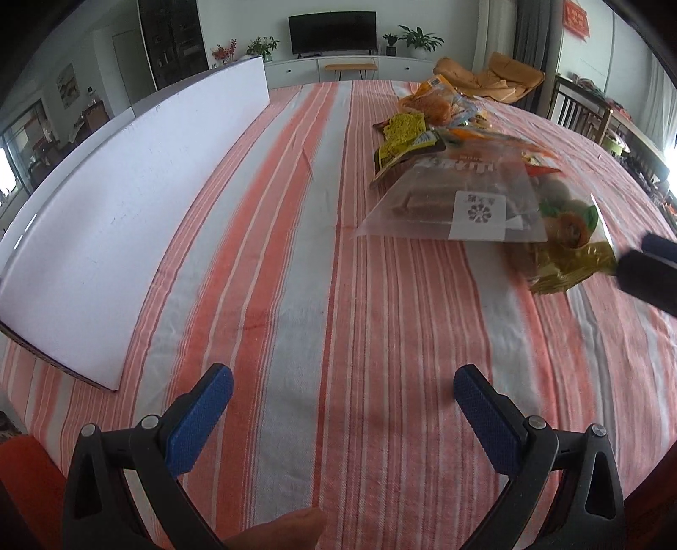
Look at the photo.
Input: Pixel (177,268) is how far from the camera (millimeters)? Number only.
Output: 170
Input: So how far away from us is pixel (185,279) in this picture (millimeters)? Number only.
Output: 163
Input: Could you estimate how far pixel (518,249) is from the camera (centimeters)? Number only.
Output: 13.5
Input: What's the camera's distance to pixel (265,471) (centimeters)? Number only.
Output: 9.4
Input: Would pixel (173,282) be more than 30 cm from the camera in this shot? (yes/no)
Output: No.
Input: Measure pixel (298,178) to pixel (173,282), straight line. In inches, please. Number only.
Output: 5.7
